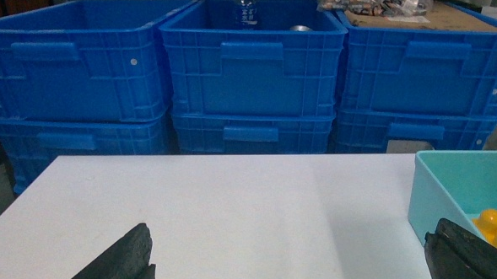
(1) What's the forward offset of the blue box near (x=426, y=194) from the fingertips along the tool axis?
Solution: 24.3 cm.
(2) Do we move right or left to line up with the blue box near (x=426, y=194)?
Solution: Right.
